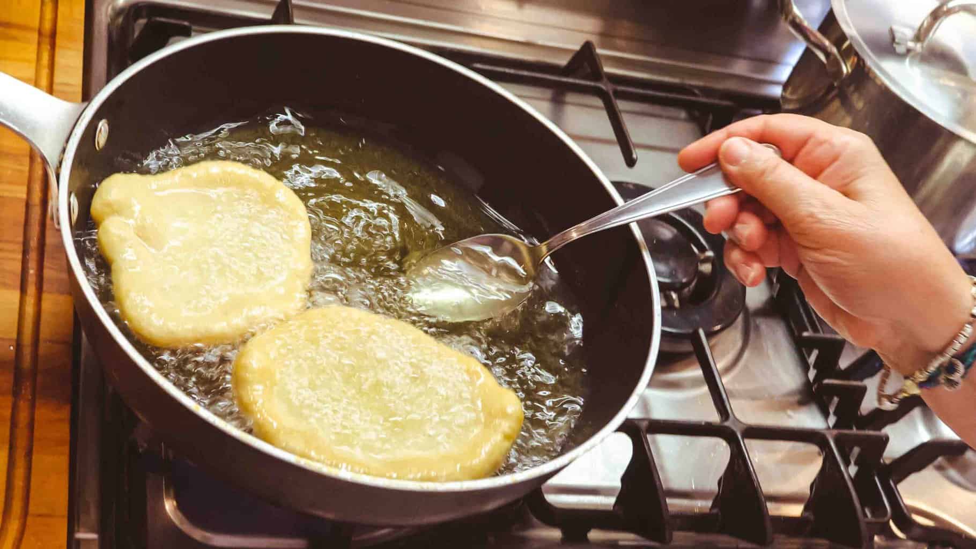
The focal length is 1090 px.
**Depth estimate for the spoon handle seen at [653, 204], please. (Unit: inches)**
roughly 19.7 in

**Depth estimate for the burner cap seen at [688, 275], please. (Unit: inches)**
roughly 22.6 in

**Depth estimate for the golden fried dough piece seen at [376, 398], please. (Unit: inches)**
roughly 18.1 in

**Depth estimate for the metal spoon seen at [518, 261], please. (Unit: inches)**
roughly 21.6 in

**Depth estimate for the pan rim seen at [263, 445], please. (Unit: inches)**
roughly 15.3 in

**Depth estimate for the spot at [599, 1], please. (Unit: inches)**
roughly 27.8 in

